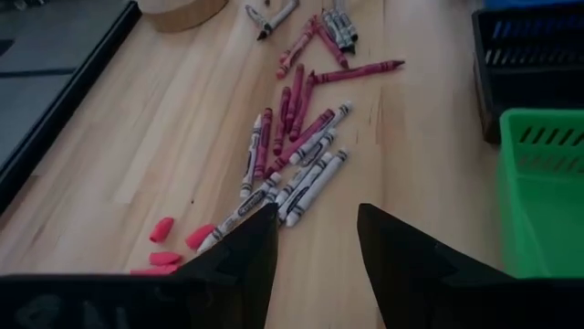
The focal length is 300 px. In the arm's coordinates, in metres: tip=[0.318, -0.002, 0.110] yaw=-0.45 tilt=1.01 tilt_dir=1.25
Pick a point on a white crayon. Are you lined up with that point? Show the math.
White crayon: at (333, 165)
Going straight down, the gripper lands at: (343, 296)
Offset right in the image ≈ 0.003 m
Offset up in the image ≈ 0.100 m
Image right, in the arm's axes = (cos(yaw), sin(yaw)) = (cos(-0.45), sin(-0.45)) = (0.900, -0.435)
Image up, in the arm's axes = (-sin(yaw), cos(yaw)) = (0.435, 0.900)
Move = offset right · image right + offset up · image up = 0.003 · (0.900, -0.435) + 0.100 · (0.435, 0.900) = (0.046, 0.089) m
Target = tip + move = (0.318, -0.002) + (0.046, 0.089) = (0.364, 0.087) m
Length of the move = √(0.046² + 0.089²) = 0.100 m
Lined up (within 0.02 m)? 0.100 ≥ 0.02, so no
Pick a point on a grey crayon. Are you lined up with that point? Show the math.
Grey crayon: at (254, 199)
Going straight down, the gripper lands at: (343, 296)
Offset right in the image ≈ -0.065 m
Offset up in the image ≈ 0.077 m
Image right, in the arm's axes = (cos(yaw), sin(yaw)) = (cos(-0.45), sin(-0.45)) = (0.900, -0.435)
Image up, in the arm's axes = (-sin(yaw), cos(yaw)) = (0.435, 0.900)
Move = offset right · image right + offset up · image up = -0.065 · (0.900, -0.435) + 0.077 · (0.435, 0.900) = (-0.025, 0.098) m
Target = tip + move = (0.318, -0.002) + (-0.025, 0.098) = (0.293, 0.096) m
Length of the move = √((-0.025)² + 0.098²) = 0.101 m
Lined up (within 0.02 m)? 0.101 ≥ 0.02, so no
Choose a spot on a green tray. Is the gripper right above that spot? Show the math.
Green tray: at (542, 132)
Going straight down, the gripper lands at: (343, 296)
Offset right in the image ≈ 0.138 m
Offset up in the image ≈ 0.079 m
Image right, in the arm's axes = (cos(yaw), sin(yaw)) = (cos(-0.45), sin(-0.45)) = (0.900, -0.435)
Image up, in the arm's axes = (-sin(yaw), cos(yaw)) = (0.435, 0.900)
Move = offset right · image right + offset up · image up = 0.138 · (0.900, -0.435) + 0.079 · (0.435, 0.900) = (0.159, 0.011) m
Target = tip + move = (0.318, -0.002) + (0.159, 0.011) = (0.477, 0.009) m
Length of the move = √(0.159² + 0.011²) = 0.159 m
Lined up (within 0.02 m)? 0.159 ≥ 0.02, so no
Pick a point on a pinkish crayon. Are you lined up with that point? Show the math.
Pinkish crayon: at (384, 67)
Going straight down, the gripper lands at: (343, 296)
Offset right in the image ≈ 0.065 m
Offset up in the image ≈ 0.209 m
Image right, in the arm's axes = (cos(yaw), sin(yaw)) = (cos(-0.45), sin(-0.45)) = (0.900, -0.435)
Image up, in the arm's axes = (-sin(yaw), cos(yaw)) = (0.435, 0.900)
Move = offset right · image right + offset up · image up = 0.065 · (0.900, -0.435) + 0.209 · (0.435, 0.900) = (0.149, 0.160) m
Target = tip + move = (0.318, -0.002) + (0.149, 0.160) = (0.467, 0.158) m
Length of the move = √(0.149² + 0.160²) = 0.219 m
Lined up (within 0.02 m)? 0.219 ≥ 0.02, so no
